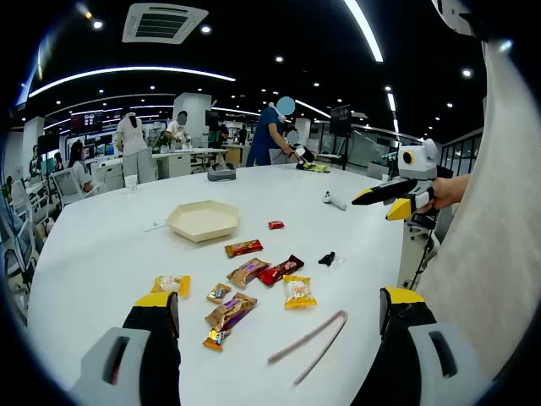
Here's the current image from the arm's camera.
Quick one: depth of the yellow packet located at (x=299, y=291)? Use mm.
about 270 millimeters
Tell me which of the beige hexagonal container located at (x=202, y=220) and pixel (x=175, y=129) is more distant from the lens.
pixel (x=175, y=129)
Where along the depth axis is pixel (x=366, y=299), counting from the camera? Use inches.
about 10.7 inches
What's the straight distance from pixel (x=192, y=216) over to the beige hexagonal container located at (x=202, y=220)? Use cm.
about 3.9 centimeters
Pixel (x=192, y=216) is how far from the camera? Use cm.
about 49.8 centimeters
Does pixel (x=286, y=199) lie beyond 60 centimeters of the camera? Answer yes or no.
yes
